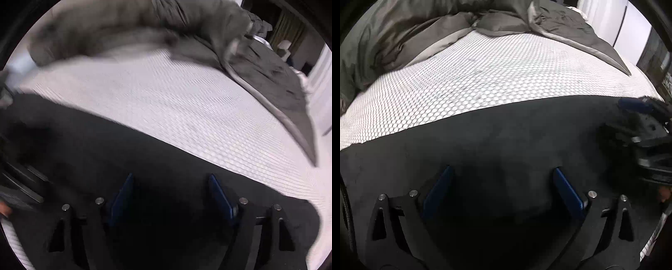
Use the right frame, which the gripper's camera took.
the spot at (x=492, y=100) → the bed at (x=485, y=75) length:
7.5 centimetres
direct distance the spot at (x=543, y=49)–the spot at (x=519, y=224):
40.4 centimetres
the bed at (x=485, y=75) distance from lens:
21.9 centimetres
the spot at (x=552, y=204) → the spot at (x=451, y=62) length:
33.1 centimetres
